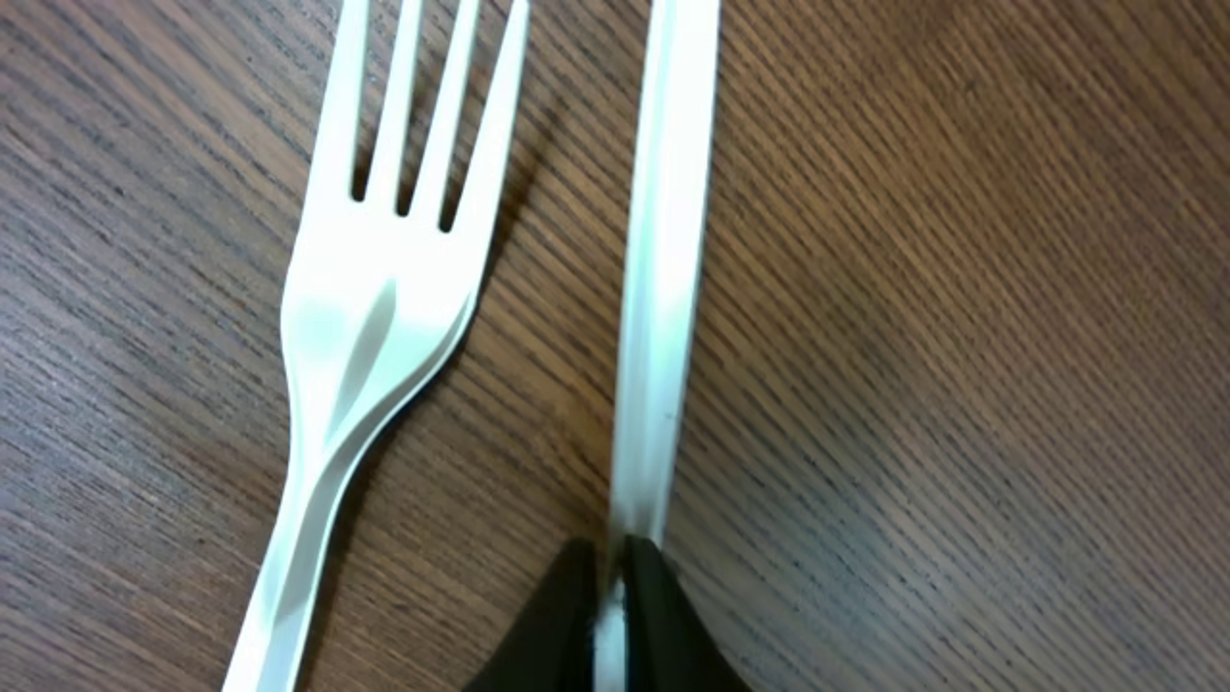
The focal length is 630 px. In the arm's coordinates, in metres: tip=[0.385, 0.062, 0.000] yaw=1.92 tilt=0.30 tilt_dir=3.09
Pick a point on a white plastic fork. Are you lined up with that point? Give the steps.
White plastic fork: at (387, 271)
Spot straight below the gripper: (602, 532)
Gap right in the picture ~ -0.032 m
Gap up in the picture ~ 0.045 m
Picture right, in the arm's axes = (cos(yaw), sin(yaw)) = (cos(1.92), sin(1.92)) = (-0.342, 0.940)
Picture up, in the arm's axes = (-sin(yaw), cos(yaw)) = (-0.940, -0.342)
Move = gap right * picture right + gap up * picture up = -0.032 * (-0.342, 0.940) + 0.045 * (-0.940, -0.342) = (-0.031, -0.045) m
New position = tip + move = (0.385, 0.062) + (-0.031, -0.045) = (0.354, 0.017) m
Distance to move = sqrt((-0.031)**2 + (-0.045)**2) = 0.055 m
Lined up (within 0.02 m)? 0.055 >= 0.02, so no
